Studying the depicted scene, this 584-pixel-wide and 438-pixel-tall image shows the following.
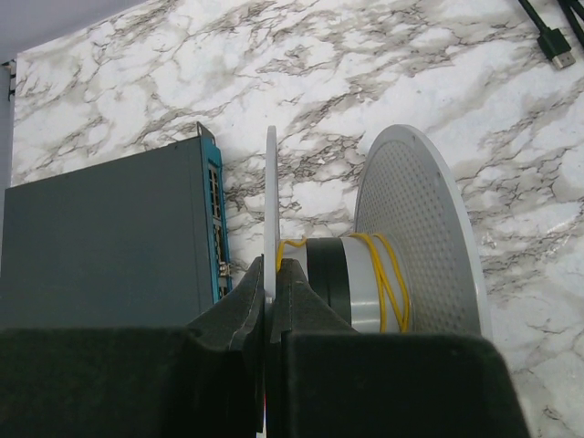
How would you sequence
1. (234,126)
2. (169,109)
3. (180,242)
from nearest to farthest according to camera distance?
1. (180,242)
2. (234,126)
3. (169,109)

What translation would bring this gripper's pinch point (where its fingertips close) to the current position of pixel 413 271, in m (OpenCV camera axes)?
(0.059, 0.002, 0.007)

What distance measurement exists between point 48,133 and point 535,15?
2.085ft

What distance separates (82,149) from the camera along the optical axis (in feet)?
1.640

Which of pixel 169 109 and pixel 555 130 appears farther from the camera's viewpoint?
pixel 169 109

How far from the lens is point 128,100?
49.5 cm

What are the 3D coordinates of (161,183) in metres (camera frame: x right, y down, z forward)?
(-0.150, -0.044, 0.401)

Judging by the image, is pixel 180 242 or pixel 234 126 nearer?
pixel 180 242

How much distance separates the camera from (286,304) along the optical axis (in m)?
0.094

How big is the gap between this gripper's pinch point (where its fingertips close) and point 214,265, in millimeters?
231

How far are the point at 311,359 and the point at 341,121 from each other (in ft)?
1.308

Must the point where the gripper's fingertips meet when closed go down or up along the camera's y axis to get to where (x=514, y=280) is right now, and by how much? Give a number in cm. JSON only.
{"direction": "down", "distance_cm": 3.5}

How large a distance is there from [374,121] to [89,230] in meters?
0.351

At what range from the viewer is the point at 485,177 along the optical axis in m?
0.356

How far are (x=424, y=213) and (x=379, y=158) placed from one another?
63 millimetres

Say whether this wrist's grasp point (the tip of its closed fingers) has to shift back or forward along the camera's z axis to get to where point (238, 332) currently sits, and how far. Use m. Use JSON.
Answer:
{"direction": "back", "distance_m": 0.074}

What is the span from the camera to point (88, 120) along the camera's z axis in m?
0.508

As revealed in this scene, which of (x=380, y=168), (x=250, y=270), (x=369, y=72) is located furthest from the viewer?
(x=369, y=72)

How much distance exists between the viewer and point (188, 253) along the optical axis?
37.7 cm

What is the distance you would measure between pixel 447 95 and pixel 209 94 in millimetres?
288

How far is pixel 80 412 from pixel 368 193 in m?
0.200

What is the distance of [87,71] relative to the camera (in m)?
0.527

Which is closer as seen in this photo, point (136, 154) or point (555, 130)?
point (555, 130)

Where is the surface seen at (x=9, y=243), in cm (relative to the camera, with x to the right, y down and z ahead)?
(-35.7, 2.5, 44.2)

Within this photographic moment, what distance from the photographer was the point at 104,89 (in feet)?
1.676

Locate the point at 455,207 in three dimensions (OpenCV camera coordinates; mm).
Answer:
(55, -5, 122)

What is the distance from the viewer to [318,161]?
1.327 feet
